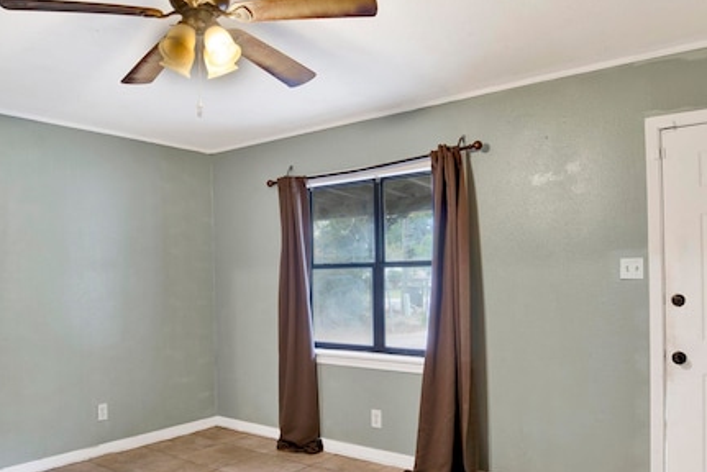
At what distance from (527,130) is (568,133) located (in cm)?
23

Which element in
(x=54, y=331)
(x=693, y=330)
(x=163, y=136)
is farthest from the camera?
(x=163, y=136)

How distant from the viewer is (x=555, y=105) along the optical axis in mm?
3199

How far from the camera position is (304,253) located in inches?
162

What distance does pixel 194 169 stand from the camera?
4.68 meters

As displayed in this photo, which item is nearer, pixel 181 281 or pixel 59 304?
pixel 59 304

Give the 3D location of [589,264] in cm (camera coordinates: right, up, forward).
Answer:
(129, -16, 305)

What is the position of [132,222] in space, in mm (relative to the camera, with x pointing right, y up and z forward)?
(-1737, 105, 4189)

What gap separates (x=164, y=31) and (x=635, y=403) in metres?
2.97

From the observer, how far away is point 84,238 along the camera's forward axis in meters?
3.90

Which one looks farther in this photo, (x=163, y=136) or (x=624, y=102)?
(x=163, y=136)

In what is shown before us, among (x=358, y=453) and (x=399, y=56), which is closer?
(x=399, y=56)

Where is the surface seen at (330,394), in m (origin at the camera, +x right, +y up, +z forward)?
(-0.18, -1.19, 4.00)

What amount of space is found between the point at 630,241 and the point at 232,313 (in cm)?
306

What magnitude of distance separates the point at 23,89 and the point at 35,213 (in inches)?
35.4

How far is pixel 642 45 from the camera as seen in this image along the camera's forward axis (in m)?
2.86

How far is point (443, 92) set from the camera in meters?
3.45

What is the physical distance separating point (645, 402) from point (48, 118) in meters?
4.08

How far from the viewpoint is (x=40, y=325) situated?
141 inches

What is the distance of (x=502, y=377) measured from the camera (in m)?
3.26

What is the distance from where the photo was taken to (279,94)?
339 centimetres

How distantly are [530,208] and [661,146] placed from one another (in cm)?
71

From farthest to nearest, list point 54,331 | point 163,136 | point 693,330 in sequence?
point 163,136 > point 54,331 > point 693,330
